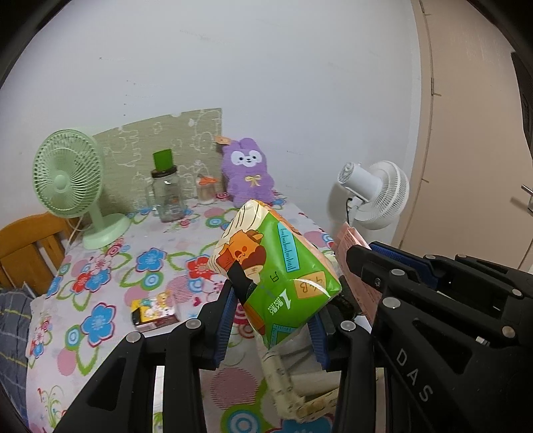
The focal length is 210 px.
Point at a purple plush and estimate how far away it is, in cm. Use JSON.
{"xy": [248, 173], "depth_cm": 54.0}
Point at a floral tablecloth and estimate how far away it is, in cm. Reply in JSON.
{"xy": [140, 266], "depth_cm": 35.5}
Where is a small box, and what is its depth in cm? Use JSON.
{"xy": [155, 310], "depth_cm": 24.7}
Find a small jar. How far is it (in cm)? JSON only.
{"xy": [207, 190], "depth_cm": 55.8}
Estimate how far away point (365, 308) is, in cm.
12.3
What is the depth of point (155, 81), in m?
0.40
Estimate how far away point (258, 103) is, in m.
0.55
